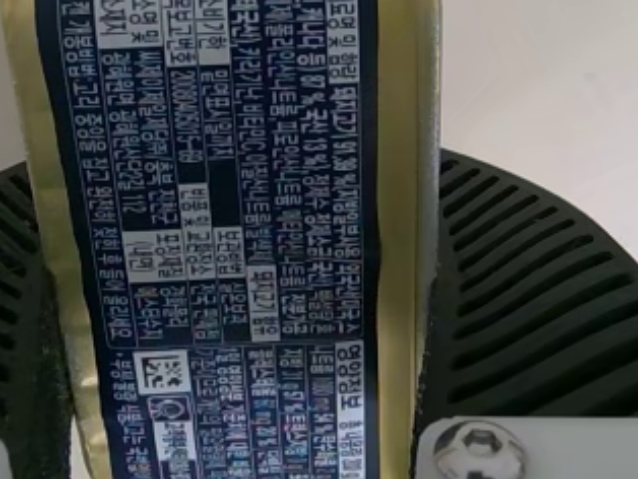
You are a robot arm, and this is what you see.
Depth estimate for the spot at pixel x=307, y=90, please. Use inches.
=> 3 inches.
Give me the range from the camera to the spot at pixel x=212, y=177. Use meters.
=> 0.09 meters.
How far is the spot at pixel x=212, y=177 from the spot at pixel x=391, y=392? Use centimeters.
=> 4 centimeters.
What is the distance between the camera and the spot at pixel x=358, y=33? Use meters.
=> 0.09 meters.
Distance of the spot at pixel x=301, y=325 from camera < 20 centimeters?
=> Yep.
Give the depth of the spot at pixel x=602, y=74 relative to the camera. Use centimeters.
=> 19 centimeters.
